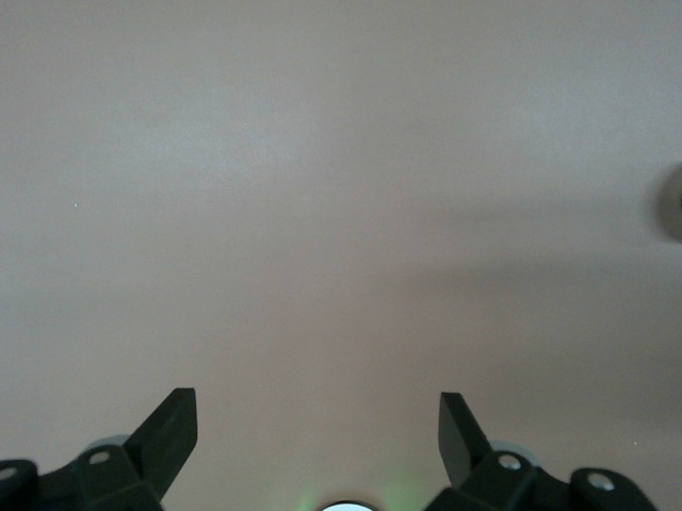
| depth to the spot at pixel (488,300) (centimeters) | 62.7 |
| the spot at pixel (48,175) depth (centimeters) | 60.8 |
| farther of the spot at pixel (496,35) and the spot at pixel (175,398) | spot at pixel (496,35) |
